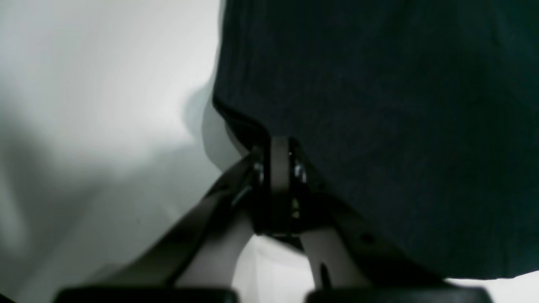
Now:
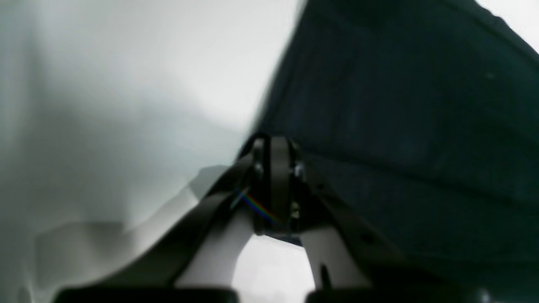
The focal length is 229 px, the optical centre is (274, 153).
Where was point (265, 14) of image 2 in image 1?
out of view
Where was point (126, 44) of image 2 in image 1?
out of view
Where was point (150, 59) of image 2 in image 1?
out of view
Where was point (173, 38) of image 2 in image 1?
out of view
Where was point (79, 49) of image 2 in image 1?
out of view
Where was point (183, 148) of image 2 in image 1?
[154, 14]
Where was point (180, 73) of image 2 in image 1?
out of view
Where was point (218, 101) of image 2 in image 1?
out of view
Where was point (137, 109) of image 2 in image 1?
out of view
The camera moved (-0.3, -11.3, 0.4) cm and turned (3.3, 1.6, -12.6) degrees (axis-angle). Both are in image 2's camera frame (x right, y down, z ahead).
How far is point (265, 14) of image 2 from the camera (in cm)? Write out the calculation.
Match in image 1: out of view, so can't triangulate
Depth by eye ~ 21.2 cm
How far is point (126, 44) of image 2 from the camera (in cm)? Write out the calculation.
Match in image 1: out of view, so can't triangulate
Depth by eye ~ 18.5 cm
